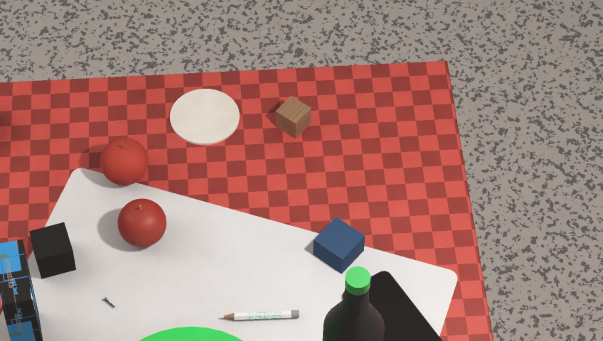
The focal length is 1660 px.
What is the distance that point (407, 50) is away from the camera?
12.406 ft

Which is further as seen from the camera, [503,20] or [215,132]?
[503,20]

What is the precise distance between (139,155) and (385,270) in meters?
0.386

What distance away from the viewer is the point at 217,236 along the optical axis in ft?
7.725

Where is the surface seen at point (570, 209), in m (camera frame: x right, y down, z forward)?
(0.572, 0.082, 3.529)

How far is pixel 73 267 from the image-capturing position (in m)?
2.311

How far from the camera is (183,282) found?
2.308m

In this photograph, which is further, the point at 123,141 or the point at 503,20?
the point at 503,20

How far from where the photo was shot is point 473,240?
2.358 meters

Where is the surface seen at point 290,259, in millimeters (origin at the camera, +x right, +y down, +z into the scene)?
(-15, 125, 2333)

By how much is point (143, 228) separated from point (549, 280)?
4.431 feet

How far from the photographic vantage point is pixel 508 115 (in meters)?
3.675

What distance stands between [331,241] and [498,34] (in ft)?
5.296

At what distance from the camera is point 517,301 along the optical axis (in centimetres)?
339.1

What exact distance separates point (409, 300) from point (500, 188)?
1308mm

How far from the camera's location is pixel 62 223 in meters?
2.303

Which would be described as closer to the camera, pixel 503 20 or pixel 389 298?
pixel 389 298

